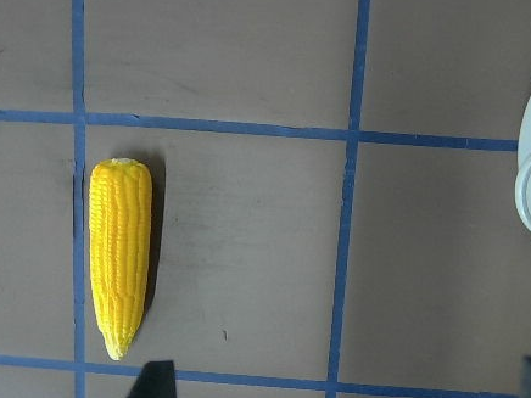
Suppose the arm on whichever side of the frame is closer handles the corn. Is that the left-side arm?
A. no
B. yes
B
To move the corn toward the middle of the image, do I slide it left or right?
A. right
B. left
A
